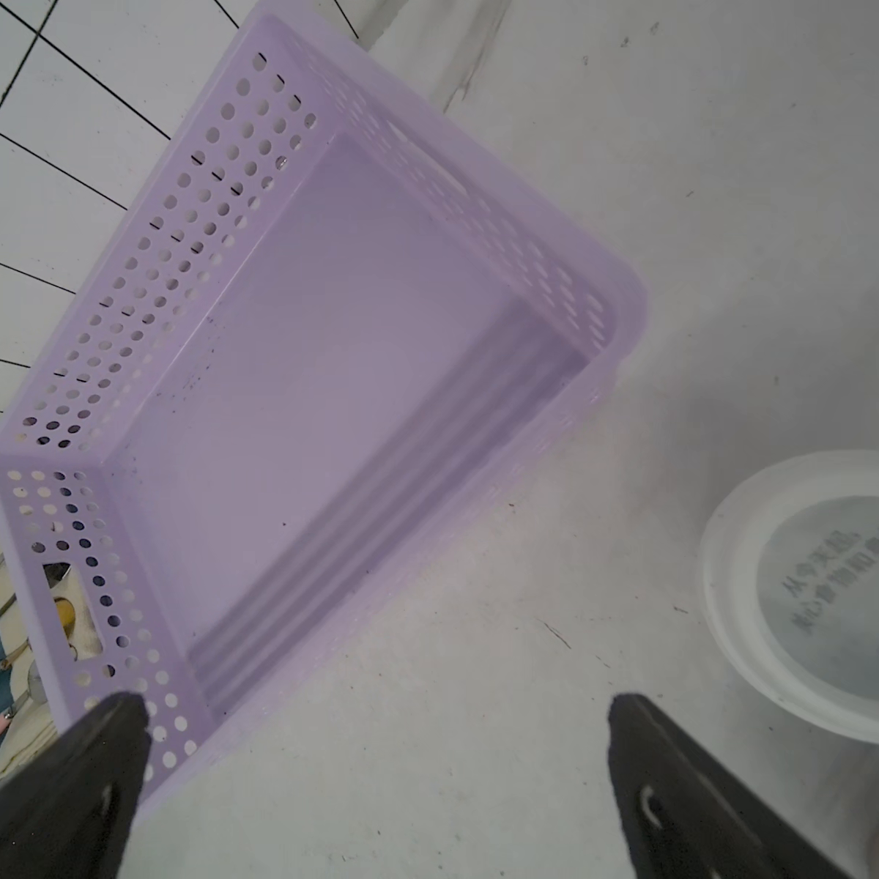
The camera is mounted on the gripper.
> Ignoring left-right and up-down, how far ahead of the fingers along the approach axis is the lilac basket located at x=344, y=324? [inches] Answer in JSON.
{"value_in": 9.5}
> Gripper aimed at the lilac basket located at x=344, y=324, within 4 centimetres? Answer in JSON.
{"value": true}
